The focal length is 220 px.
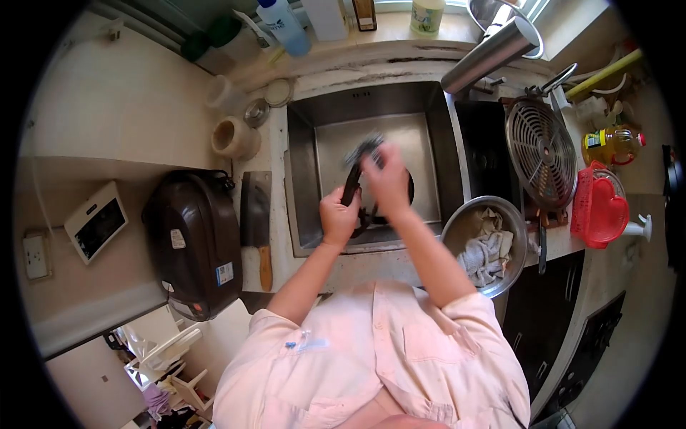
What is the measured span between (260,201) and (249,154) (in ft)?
0.419

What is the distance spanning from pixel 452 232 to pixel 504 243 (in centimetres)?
14.2

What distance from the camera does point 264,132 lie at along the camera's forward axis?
530 mm

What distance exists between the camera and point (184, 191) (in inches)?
14.85

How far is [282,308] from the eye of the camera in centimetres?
35.0

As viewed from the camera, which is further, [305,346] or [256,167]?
[256,167]

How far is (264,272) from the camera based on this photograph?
0.530 m

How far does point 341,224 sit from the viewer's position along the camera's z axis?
0.367 m

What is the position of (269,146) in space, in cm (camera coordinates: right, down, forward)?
(-20.3, -18.9, 52.6)

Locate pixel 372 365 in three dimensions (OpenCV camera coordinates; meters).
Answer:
(0.029, 0.169, 0.209)

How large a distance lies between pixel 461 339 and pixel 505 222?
320mm

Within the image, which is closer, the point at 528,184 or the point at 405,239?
the point at 405,239

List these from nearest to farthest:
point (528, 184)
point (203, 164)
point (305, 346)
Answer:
point (305, 346)
point (528, 184)
point (203, 164)

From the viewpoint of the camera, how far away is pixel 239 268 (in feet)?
1.656

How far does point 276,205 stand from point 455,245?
44.5 centimetres

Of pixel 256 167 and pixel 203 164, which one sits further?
pixel 256 167

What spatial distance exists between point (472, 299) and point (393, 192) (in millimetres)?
215

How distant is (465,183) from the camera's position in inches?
17.95

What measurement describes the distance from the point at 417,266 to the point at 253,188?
0.445 meters

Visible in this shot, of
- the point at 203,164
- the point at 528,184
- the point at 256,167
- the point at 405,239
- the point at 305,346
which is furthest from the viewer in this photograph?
the point at 256,167

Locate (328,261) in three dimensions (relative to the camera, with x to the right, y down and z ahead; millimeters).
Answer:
(-33, 74, 374)

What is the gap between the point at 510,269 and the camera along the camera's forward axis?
1.362 ft

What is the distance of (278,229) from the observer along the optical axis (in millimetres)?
535
